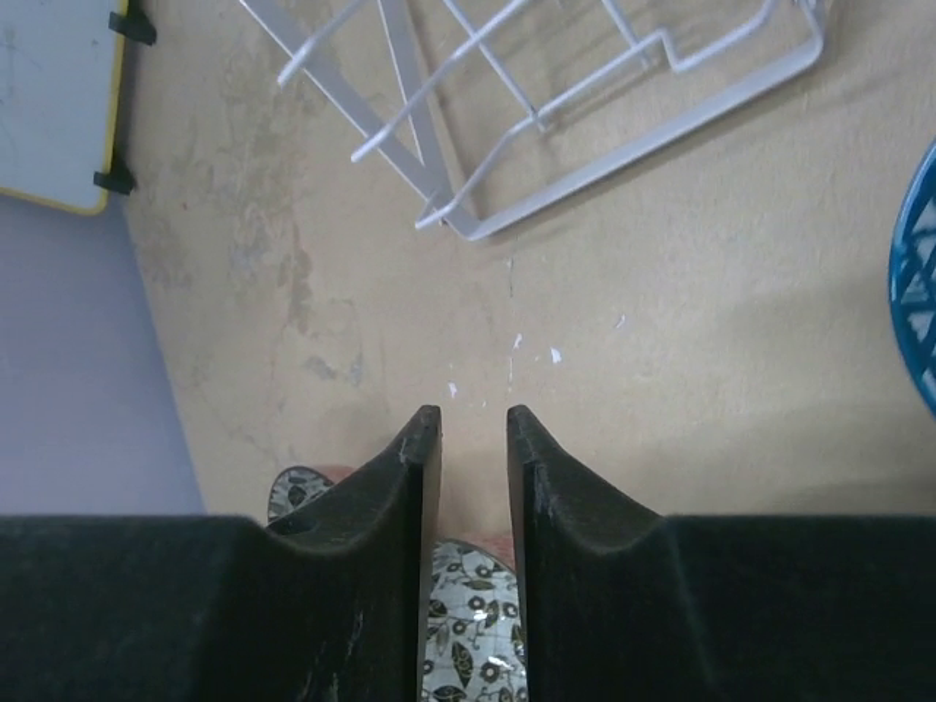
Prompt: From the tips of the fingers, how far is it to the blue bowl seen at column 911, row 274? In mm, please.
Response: 106

